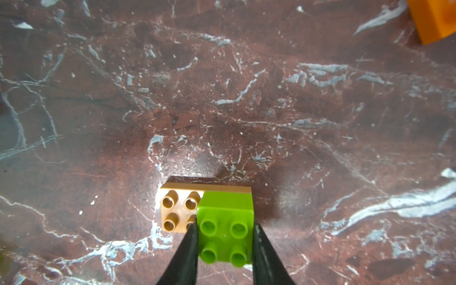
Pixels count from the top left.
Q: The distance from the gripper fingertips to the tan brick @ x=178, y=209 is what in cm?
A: 3.5 cm
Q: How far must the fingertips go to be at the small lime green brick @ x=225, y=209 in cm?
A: 1.7 cm
